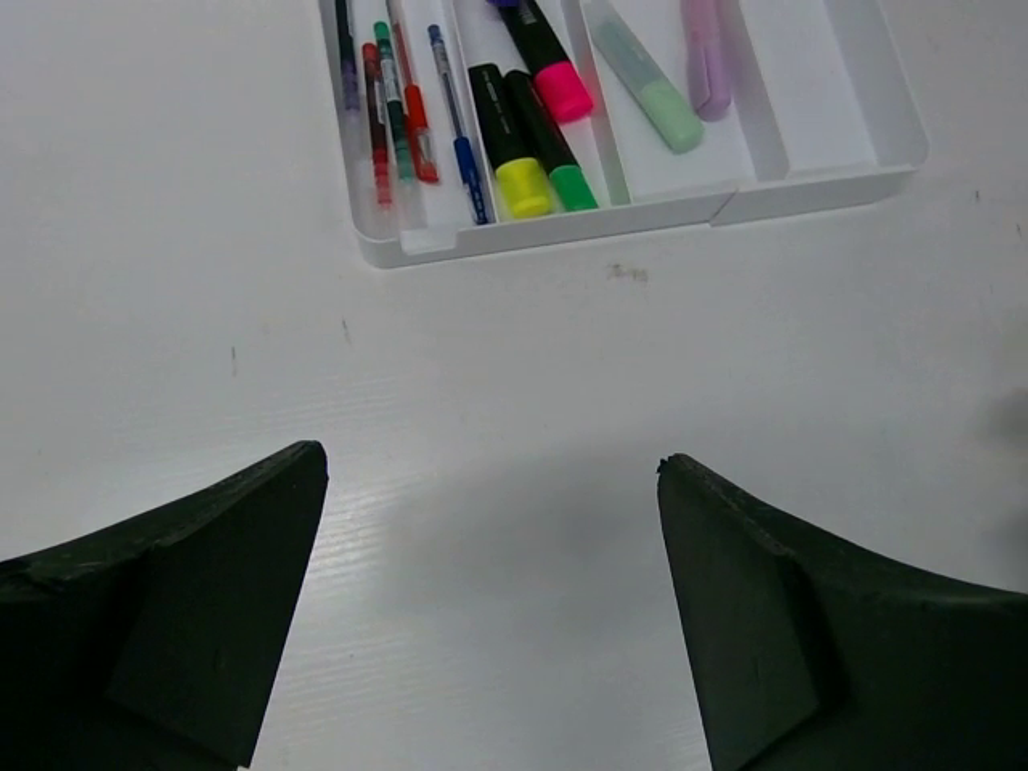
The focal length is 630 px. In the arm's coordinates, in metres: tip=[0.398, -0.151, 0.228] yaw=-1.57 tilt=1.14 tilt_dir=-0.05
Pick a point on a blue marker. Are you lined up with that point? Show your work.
Blue marker: at (466, 156)
Spot straight below the gripper: (457, 516)
Gap right in the picture: about -0.003 m
Gap up in the picture: about 0.213 m
Picture right, in the arm's axes = (cos(yaw), sin(yaw)) = (cos(-1.57), sin(-1.57)) = (0.001, -1.000)
Picture up, in the arm's axes = (-sin(yaw), cos(yaw)) = (1.000, 0.001)
Move = gap right * picture right + gap up * picture up = -0.003 * (0.001, -1.000) + 0.213 * (1.000, 0.001) = (0.213, 0.003) m
Target = tip + move = (0.398, -0.151) + (0.213, 0.003) = (0.611, -0.148) m
Distance to move = sqrt(0.213^2 + 0.003^2) = 0.213 m
Lined up (within 0.02 m)? 0.213 >= 0.02, so no
